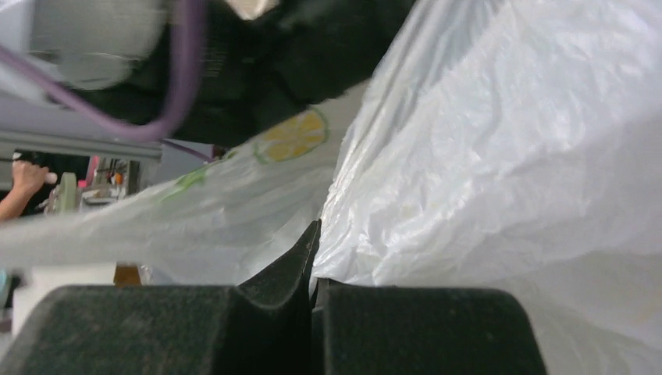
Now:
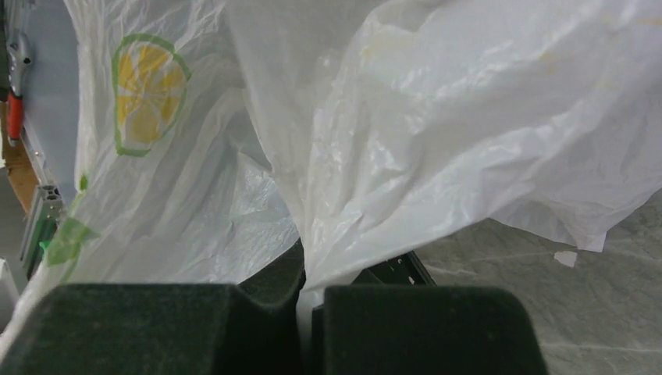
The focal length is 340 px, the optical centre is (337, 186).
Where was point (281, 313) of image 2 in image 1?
on the gripper
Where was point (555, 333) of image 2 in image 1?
hidden
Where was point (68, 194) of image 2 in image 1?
hidden
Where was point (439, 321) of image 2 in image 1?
on the gripper
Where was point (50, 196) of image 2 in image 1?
hidden
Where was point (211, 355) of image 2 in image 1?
on the gripper
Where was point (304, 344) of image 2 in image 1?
on the gripper
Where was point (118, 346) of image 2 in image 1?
on the gripper
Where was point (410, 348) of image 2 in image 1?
on the gripper
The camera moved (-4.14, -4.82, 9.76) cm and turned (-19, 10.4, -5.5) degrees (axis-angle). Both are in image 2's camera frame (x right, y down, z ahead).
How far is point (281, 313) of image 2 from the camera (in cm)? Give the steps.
Same point in image 1: it moves with the camera, so can't triangulate
Depth ≈ 4.3 cm
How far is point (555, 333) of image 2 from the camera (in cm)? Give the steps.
Same point in image 1: hidden, so can't triangulate
Depth ≈ 18.3 cm
